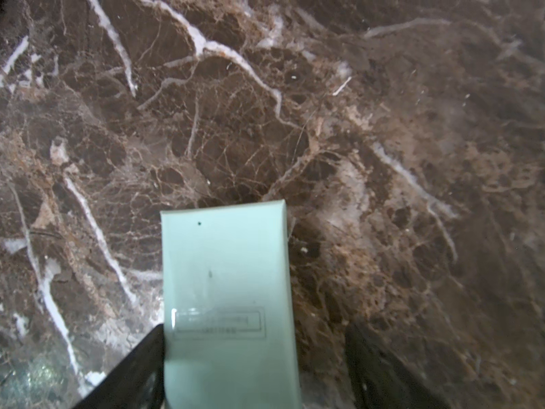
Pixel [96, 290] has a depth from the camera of 11.6 centimeters.
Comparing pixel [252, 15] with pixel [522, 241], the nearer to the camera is pixel [522, 241].
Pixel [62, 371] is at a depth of 11.3 centimeters.
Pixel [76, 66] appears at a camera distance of 13.2 centimeters.
